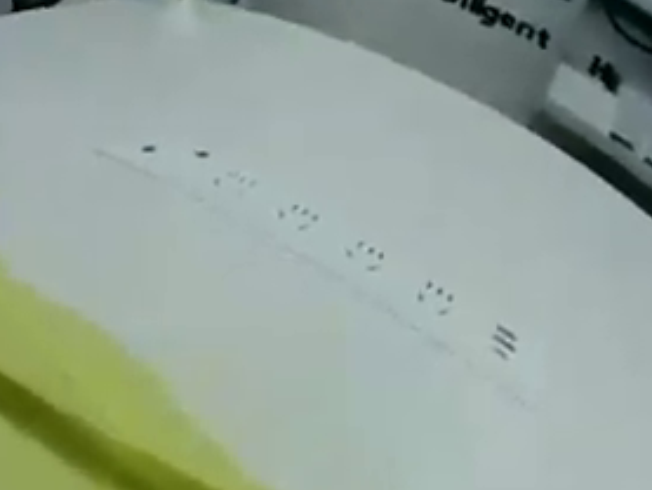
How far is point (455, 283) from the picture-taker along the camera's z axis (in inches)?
10.68

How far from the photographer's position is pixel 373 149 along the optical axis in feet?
1.289

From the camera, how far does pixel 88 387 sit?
0.139 m

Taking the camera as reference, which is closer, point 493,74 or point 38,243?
point 38,243

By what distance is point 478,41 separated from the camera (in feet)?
7.113

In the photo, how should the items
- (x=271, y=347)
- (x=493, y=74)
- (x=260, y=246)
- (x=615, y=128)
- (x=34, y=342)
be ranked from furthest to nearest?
(x=493, y=74)
(x=615, y=128)
(x=260, y=246)
(x=271, y=347)
(x=34, y=342)

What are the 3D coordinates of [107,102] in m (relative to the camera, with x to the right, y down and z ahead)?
(-0.154, -0.114, 0.338)

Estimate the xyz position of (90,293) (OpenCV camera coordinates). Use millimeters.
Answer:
(-92, 16, 180)

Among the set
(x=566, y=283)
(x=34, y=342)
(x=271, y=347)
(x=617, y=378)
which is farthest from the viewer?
(x=566, y=283)

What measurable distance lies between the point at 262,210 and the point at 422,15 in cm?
231.2

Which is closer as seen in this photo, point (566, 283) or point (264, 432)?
point (264, 432)

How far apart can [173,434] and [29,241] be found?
118 millimetres

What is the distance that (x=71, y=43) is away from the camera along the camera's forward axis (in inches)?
18.04

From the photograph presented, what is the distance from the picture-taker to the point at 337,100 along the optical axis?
0.480m

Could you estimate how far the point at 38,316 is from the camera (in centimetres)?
15.8

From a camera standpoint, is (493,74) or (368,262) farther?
(493,74)

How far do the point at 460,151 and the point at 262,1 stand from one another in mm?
2226

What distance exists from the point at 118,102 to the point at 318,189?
0.549ft

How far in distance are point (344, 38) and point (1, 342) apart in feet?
8.202

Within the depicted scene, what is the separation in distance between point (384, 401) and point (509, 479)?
6.1cm

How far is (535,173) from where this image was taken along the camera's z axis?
1.753 feet

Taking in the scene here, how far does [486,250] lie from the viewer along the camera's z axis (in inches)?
12.62

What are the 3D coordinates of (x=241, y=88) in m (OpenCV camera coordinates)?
(-0.069, -0.143, 0.430)
